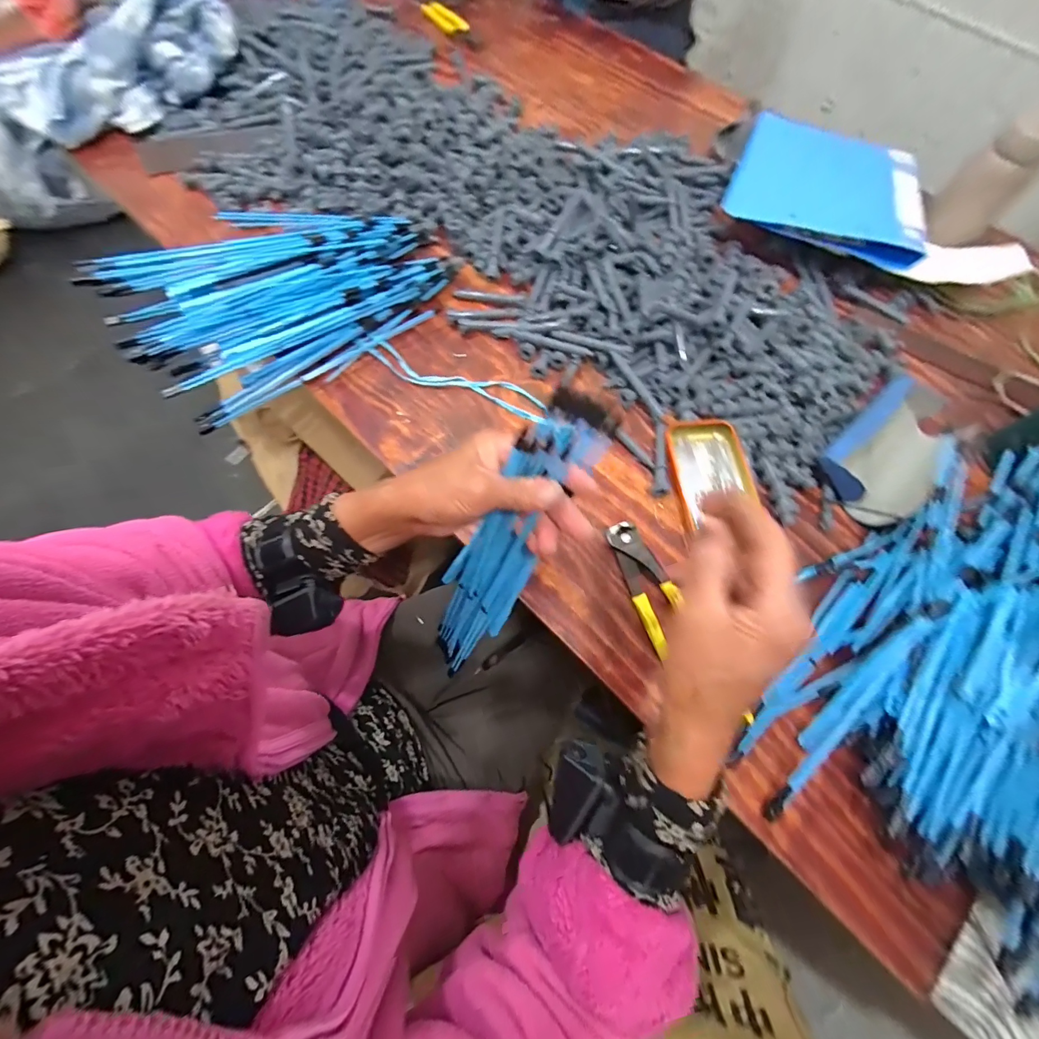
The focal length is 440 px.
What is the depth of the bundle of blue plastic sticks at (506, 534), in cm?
40.3
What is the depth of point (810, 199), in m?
0.585
